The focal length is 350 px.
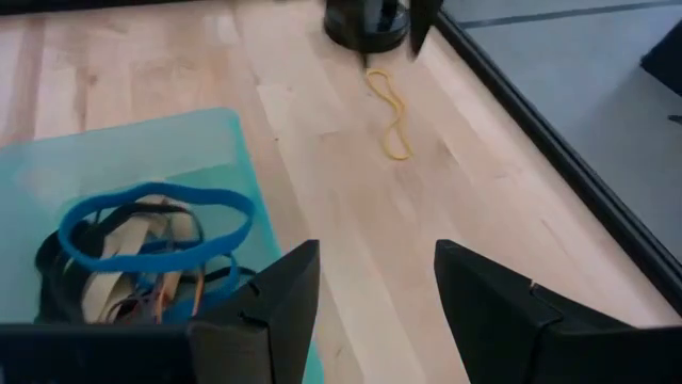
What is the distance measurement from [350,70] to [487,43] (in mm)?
1960

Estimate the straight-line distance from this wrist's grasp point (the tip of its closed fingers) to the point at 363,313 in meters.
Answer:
0.198

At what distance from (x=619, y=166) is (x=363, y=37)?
5.685 feet

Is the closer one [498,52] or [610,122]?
[610,122]

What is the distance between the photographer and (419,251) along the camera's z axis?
1.069ft

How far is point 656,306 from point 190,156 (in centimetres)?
46.5

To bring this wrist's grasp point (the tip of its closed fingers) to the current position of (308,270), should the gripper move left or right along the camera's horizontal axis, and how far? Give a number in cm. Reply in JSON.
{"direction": "left", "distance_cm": 1.9}

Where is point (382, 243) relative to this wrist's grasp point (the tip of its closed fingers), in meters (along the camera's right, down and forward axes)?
(0.026, 0.028, 0.218)

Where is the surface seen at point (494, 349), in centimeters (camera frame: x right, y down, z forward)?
(3.2, 3.3, 7.2)

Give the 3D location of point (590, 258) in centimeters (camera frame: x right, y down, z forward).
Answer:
(24.7, 6.4, 34.1)

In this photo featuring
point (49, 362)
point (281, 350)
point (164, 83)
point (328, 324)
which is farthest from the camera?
point (164, 83)

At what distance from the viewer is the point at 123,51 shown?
435 mm

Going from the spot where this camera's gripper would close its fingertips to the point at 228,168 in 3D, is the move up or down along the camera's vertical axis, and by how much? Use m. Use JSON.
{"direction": "up", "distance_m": 0.046}

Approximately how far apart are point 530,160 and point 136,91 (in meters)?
0.468

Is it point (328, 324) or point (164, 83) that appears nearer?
point (328, 324)

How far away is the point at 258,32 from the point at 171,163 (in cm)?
25.5

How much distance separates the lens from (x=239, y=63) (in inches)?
17.50

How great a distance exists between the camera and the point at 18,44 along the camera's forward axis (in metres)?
0.422

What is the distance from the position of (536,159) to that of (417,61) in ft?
0.685

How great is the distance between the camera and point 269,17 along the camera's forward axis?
508 millimetres

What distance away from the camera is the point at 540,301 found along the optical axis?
0.217 ft

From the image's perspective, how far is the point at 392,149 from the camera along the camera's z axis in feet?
1.286

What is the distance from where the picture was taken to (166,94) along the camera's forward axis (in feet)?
1.317

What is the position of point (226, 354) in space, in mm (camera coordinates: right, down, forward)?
(-15, 20, 43)

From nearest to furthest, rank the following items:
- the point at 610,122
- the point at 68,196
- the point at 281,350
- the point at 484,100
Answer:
the point at 281,350, the point at 68,196, the point at 484,100, the point at 610,122

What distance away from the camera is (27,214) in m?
0.302

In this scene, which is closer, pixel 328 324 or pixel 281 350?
pixel 281 350
